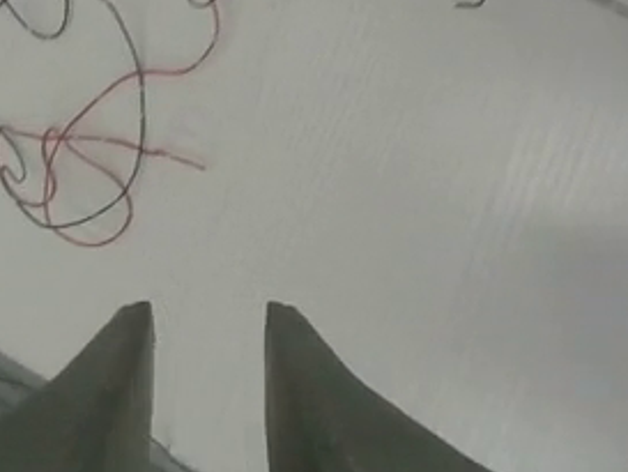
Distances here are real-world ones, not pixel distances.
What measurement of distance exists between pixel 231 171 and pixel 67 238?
0.102 m

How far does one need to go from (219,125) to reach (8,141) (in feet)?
0.425

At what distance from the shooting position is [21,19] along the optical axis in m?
0.466

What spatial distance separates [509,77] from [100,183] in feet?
0.680

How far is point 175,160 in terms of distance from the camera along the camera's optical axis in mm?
436

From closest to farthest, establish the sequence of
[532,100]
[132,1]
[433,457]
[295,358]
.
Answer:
[433,457], [295,358], [532,100], [132,1]

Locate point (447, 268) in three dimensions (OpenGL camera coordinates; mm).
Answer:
(55, -14, -390)

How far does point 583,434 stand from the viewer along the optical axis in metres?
0.375

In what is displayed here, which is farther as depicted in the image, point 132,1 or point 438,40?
point 132,1

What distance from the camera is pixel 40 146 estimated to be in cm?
46.5

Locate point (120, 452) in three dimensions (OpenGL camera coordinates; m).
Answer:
(-0.022, -0.025, -0.101)

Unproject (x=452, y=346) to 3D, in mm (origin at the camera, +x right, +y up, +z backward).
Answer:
(57, -47, -392)

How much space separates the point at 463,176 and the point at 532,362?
0.082 meters

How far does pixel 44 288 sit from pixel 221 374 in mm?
112

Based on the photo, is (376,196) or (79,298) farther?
(79,298)

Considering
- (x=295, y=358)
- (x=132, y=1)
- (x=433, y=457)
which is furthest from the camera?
(x=132, y=1)

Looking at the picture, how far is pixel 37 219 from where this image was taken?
468 mm

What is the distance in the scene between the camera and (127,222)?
0.448m

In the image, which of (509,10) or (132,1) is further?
(132,1)

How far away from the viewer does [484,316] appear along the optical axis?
1.266 ft

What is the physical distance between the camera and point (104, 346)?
0.120 metres

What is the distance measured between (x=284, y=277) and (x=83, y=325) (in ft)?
0.387

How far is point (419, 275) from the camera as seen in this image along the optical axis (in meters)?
0.395
